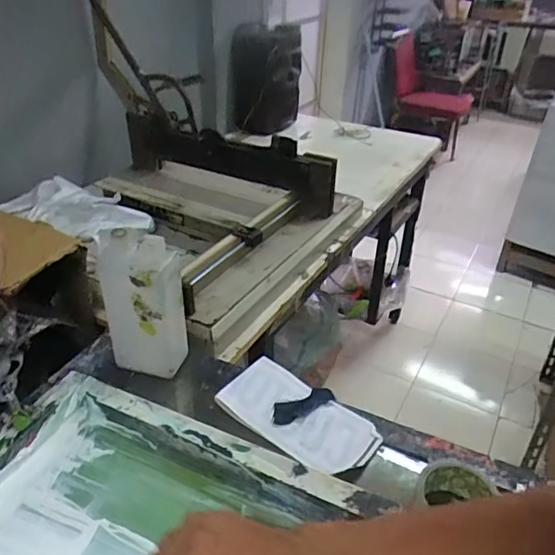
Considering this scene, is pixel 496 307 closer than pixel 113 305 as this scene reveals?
No

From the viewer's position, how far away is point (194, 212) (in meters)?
1.06

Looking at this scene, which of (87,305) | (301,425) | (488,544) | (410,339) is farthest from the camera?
(410,339)

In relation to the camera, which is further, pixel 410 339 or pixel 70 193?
pixel 410 339

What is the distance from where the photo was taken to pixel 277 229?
1129mm

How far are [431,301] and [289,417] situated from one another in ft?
5.08

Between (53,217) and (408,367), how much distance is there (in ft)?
4.99

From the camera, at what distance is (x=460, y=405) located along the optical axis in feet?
6.68

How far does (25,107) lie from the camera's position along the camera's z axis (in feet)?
4.55

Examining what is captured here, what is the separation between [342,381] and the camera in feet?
6.65

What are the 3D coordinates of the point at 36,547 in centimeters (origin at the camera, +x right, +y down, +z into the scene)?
(-24.9, 28.0, 53.0)

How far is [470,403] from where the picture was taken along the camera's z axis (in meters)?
2.03

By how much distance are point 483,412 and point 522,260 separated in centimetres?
71.1

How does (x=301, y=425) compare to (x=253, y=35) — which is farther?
(x=253, y=35)

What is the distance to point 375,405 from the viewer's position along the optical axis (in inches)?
78.20

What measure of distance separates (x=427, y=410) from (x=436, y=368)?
17.5 cm

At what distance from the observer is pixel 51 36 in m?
1.26

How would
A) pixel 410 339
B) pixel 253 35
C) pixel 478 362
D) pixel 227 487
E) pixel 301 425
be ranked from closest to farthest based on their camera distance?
pixel 227 487 → pixel 301 425 → pixel 253 35 → pixel 478 362 → pixel 410 339

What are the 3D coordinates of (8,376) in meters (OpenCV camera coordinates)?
(-0.441, 0.162, 0.840)

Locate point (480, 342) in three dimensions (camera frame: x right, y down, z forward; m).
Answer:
(0.785, 0.254, 1.983)

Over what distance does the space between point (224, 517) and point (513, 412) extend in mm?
1580

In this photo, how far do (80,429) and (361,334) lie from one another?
1486mm

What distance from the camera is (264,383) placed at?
731 millimetres
